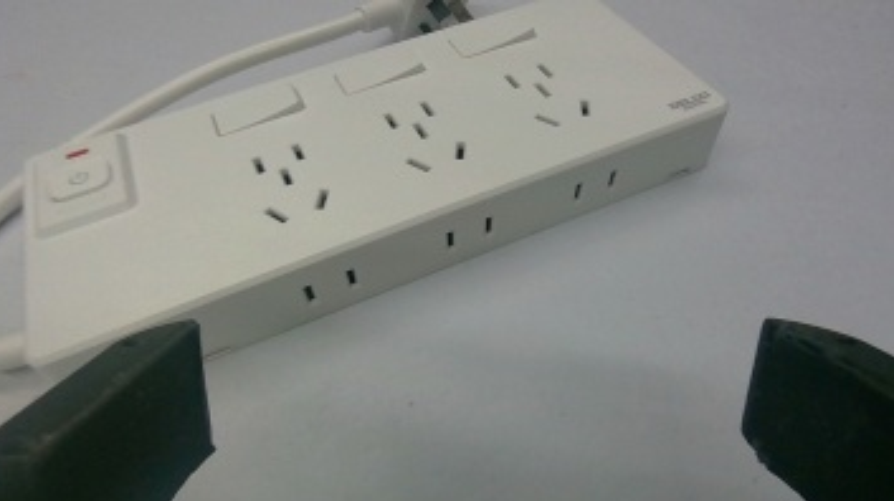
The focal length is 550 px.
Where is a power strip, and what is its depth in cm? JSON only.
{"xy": [254, 208], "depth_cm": 15.8}
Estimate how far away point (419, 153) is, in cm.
16.6
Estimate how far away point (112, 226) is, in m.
0.157
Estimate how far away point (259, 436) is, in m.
0.144
